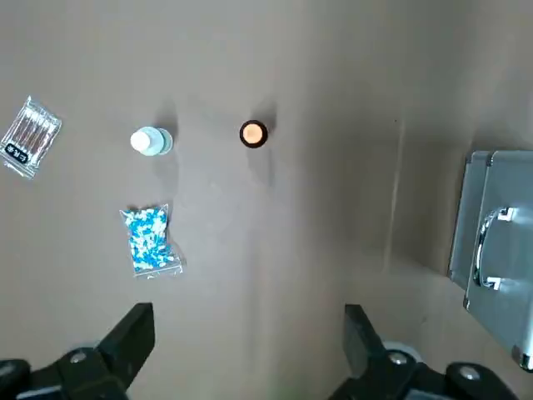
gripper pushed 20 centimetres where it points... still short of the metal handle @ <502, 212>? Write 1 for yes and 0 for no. 1
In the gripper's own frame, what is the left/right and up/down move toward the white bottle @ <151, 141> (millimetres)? Left: 175 millimetres and up: 104 millimetres.
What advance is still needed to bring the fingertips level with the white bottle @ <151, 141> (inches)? Around 13.6 inches.
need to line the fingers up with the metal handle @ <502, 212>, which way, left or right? Right.
